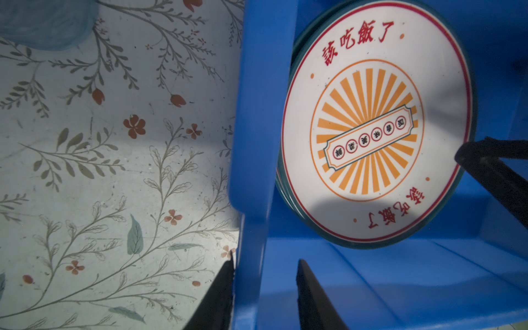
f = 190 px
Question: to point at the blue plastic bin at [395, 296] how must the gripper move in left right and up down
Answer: 9.8 cm to the right and 5.5 cm down

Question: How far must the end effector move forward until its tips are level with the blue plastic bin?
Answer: 1.9 cm

